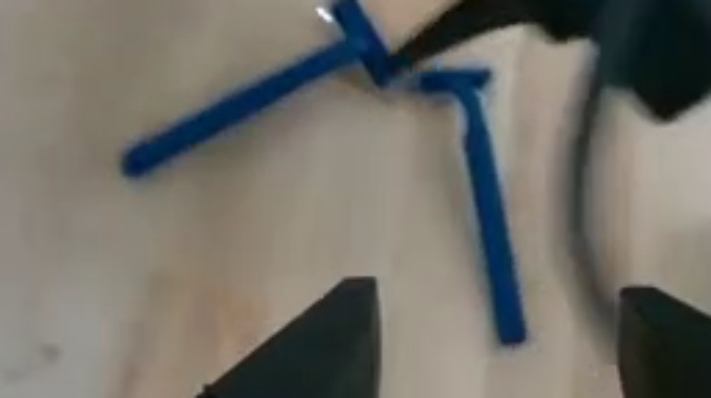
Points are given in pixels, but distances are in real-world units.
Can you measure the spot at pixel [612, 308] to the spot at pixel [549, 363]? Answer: 0.046m
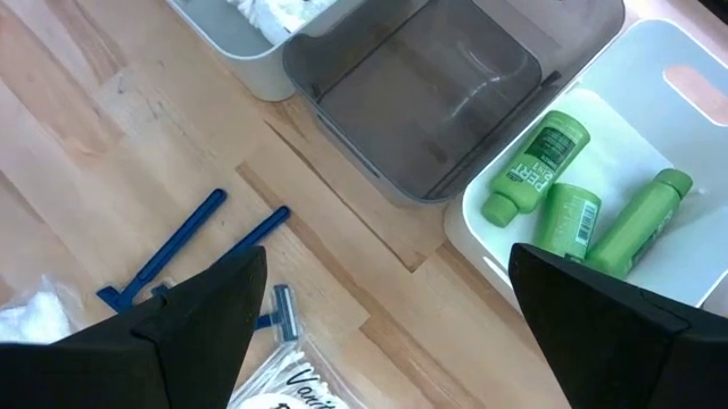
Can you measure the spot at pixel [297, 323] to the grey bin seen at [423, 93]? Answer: 0.206m
